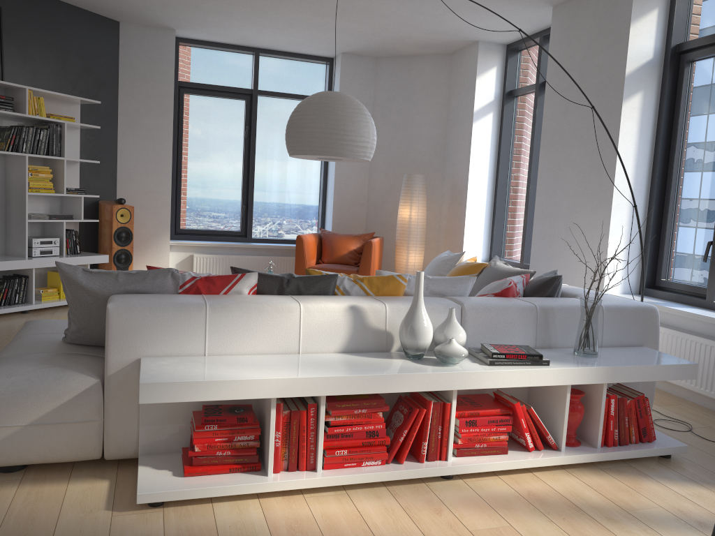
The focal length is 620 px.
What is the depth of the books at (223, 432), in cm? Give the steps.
Endpoints: (191, 429), (260, 431)
Real size ≈ 28.8 cm
Size in pixels = √((260 - 191)² + (431 - 429)²) = 69 px
Depth = focal length · real size / size in pixels = 620 · 28.8 / 69 = 258.8 cm
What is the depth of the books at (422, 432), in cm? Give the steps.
Endpoints: (420, 392), (420, 462)
Real size ≈ 31.6 cm
Size in pixels = 462 - 392 = 70 px
Depth = focal length · real size / size in pixels = 620 · 31.6 / 70 = 279.9 cm
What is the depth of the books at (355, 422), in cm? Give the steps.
Endpoints: (325, 424), (384, 420)
Real size ≈ 25.8 cm
Size in pixels = √((384 - 325)² + (424 - 420)²) = 59 px
Depth = focal length · real size / size in pixels = 620 · 25.8 / 59 = 271.1 cm
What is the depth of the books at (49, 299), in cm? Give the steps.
Endpoints: (35, 298), (59, 299)
Real size ≈ 23.4 cm
Size in pixels = √((59 - 35)² + (299 - 298)²) = 24 px
Depth = focal length · real size / size in pixels = 620 · 23.4 / 24 = 604.5 cm
